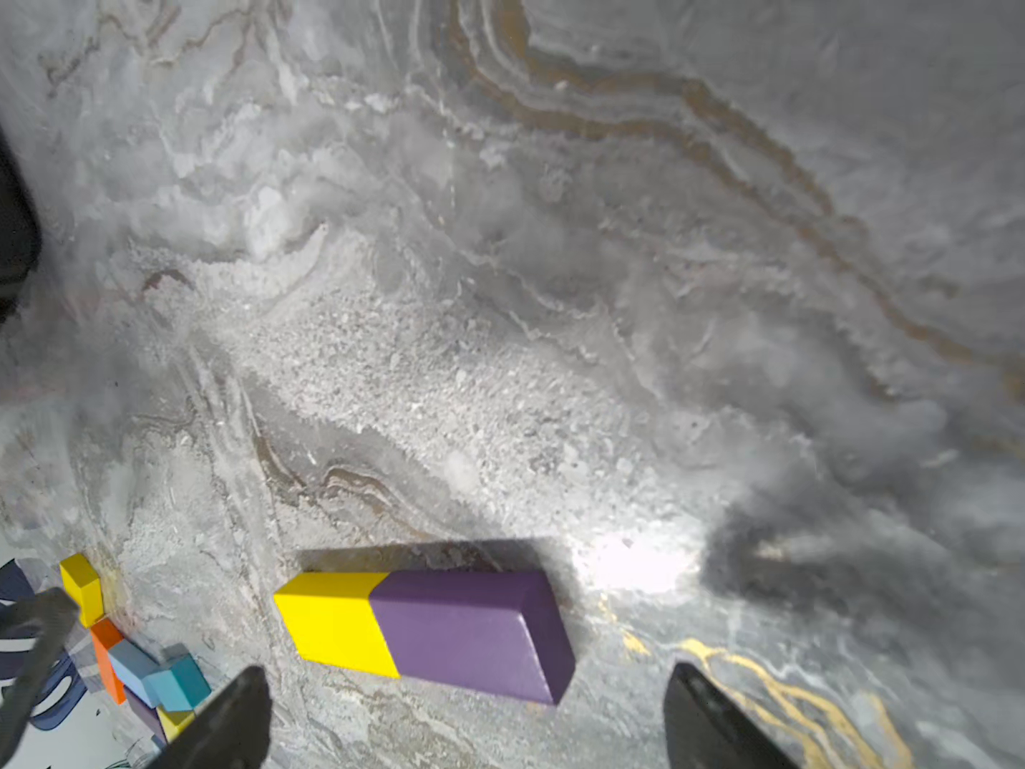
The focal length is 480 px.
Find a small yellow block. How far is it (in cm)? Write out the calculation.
Pixel: (80, 577)
Endpoints: (69, 557), (99, 618)
Apparent span = √((99 - 69)² + (618 - 557)²) = 68 px
Physical span ≈ 5.6 cm
Depth = focal length · physical span / apparent span = 480 · 5.6 / 68 = 39.5 cm
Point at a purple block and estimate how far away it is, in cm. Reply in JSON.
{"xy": [472, 628], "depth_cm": 13.4}
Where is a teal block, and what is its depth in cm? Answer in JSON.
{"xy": [180, 687], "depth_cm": 31.5}
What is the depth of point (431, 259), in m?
0.125
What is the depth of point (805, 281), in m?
0.085
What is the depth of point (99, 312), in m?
0.235
